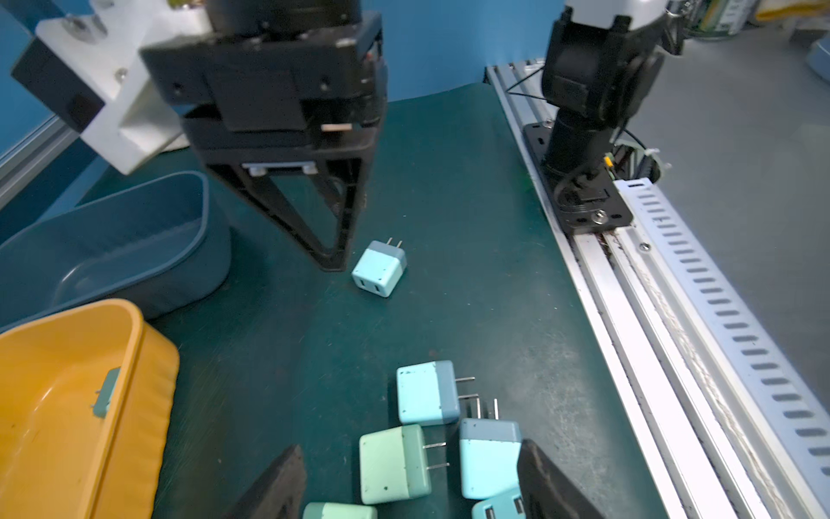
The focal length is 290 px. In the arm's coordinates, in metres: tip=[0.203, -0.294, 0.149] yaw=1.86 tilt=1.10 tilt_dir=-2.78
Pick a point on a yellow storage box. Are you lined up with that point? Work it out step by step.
Yellow storage box: pixel (79, 462)
Where the gripper would land if lowered vertically: (437, 472)
Gap right in the image ≈ -0.290 m
Gap up in the image ≈ 0.009 m
Image right, in the arm's axes = (cos(yaw), sin(yaw)) = (cos(1.86), sin(1.86)) = (-0.285, 0.958)
Image up, in the arm's axes = (-sin(yaw), cos(yaw)) = (-0.958, -0.285)
Move = gap right × image right + gap up × image up = -0.290 × (-0.285, 0.958) + 0.009 × (-0.958, -0.285) = (0.074, -0.280) m
Target = tip + move = (0.203, -0.294) + (0.074, -0.280) = (0.277, -0.574) m
Length of the move = √(0.074² + (-0.280)²) = 0.290 m
Lined up (within 0.02 m)? 0.290 ≥ 0.02, so no
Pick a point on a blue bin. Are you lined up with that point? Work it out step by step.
Blue bin: pixel (139, 245)
Where the gripper would land if lowered vertically: (437, 472)
Gap right in the image ≈ -0.365 m
Gap up in the image ≈ 0.232 m
Image right, in the arm's axes = (cos(yaw), sin(yaw)) = (cos(1.86), sin(1.86)) = (-0.285, 0.958)
Image up, in the arm's axes = (-sin(yaw), cos(yaw)) = (-0.958, -0.285)
Move = gap right × image right + gap up × image up = -0.365 × (-0.285, 0.958) + 0.232 × (-0.958, -0.285) = (-0.118, -0.416) m
Target = tip + move = (0.203, -0.294) + (-0.118, -0.416) = (0.085, -0.710) m
Length of the move = √((-0.118)² + (-0.416)²) = 0.432 m
Lined up (within 0.02 m)? 0.432 ≥ 0.02, so no
